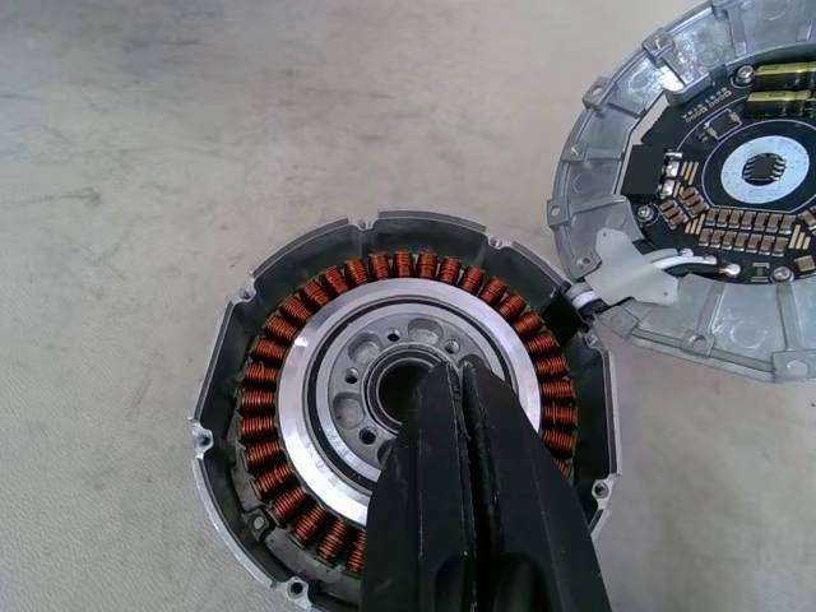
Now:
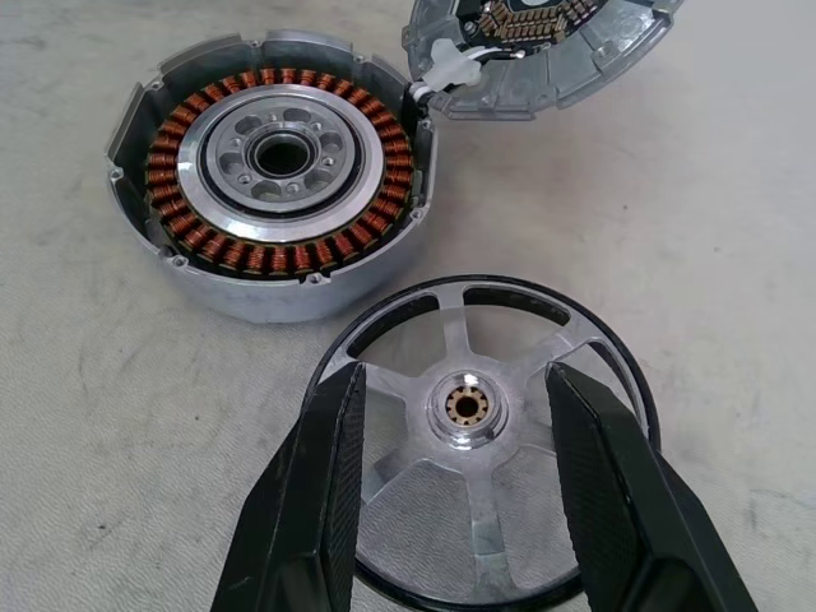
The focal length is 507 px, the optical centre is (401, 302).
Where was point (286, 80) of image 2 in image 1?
[402, 271]
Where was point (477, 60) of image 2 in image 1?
[670, 273]
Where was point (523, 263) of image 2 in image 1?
[701, 498]
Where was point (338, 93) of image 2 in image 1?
[468, 288]
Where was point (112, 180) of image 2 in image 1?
[200, 454]
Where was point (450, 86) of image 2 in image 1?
[629, 299]
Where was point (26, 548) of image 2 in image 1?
out of view
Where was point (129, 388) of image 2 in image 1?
out of view
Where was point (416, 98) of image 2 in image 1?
[576, 305]
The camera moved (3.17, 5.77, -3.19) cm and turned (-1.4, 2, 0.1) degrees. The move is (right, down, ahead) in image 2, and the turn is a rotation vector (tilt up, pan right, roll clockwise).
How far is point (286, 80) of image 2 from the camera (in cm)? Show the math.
In image 1: (402, 271)
Lens distortion: small
Without the rotation = (402, 271) rotated by (1.4, -2, -0.1) degrees = (384, 259)
Disparity in y = 259 - 80 = 179 px
Pixels from centre = 259 - 302 = -43 px
Depth = (focal length × move down - pixels from centre × move ahead) / disparity = (507 × 5.77 - (-43) × (-3.19)) / 179 = (2925.39 - 137.17) / 179 = 2788.22 / 179 = 15.6 cm
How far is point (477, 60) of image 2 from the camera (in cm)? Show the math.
In image 1: (670, 273)
Lens distortion: small
Without the rotation = (670, 273) rotated by (1.4, -2, -0.1) degrees = (648, 261)
Disparity in y = 261 - 60 = 201 px
Pixels from centre = 261 - 302 = -41 px
Depth = (focal length × move down - pixels from centre × move ahead) / disparity = (507 × 5.77 - (-41) × (-3.19)) / 201 = (2925.39 - 130.79) / 201 = 2794.6 / 201 = 13.9 cm
